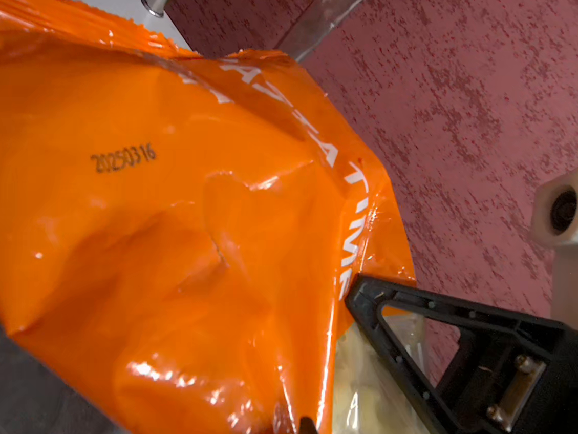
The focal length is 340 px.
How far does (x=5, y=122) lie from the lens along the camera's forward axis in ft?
0.239

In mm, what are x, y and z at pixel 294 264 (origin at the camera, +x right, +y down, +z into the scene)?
(1, 14, 107)

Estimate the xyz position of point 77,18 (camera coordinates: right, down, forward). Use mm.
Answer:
(-65, -57, 107)

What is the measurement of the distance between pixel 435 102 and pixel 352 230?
1.278 ft

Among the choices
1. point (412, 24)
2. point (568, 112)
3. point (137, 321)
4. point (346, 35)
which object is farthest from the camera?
point (346, 35)

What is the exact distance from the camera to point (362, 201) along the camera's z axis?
0.149m

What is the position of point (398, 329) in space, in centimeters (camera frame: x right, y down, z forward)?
(4.8, 4.7, 15.4)

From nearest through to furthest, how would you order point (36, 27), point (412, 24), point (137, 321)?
point (137, 321) → point (36, 27) → point (412, 24)

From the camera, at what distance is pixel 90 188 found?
3.00 inches

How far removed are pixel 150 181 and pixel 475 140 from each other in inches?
18.46

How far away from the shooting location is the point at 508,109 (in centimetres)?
43.9

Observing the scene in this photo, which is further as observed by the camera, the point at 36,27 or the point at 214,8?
the point at 214,8

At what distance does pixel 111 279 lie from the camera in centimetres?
7.0

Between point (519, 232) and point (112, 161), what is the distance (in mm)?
514

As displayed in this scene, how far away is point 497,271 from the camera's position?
19.21 inches

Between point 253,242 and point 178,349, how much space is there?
0.122 feet

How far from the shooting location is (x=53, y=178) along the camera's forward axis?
7.2 cm

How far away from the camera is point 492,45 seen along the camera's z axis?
43.0 cm

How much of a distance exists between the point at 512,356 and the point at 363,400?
2.36 inches

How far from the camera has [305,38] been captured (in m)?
0.398

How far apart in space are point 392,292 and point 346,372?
3.7 cm

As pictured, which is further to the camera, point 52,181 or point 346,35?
point 346,35

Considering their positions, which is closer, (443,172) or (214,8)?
(443,172)
